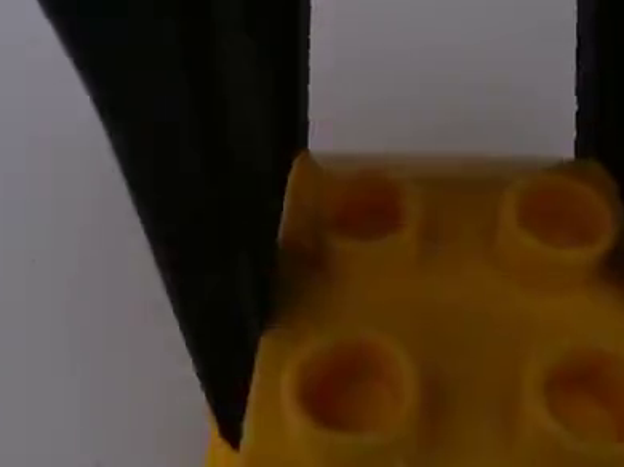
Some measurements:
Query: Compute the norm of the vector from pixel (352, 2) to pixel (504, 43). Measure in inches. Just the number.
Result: 1.8
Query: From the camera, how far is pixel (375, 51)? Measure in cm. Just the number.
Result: 17.5
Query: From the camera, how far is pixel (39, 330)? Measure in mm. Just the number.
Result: 124
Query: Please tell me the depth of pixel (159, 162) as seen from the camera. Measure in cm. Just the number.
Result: 4.6
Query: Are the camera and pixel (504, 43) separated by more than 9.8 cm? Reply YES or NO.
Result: YES.
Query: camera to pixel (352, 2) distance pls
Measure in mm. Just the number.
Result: 190
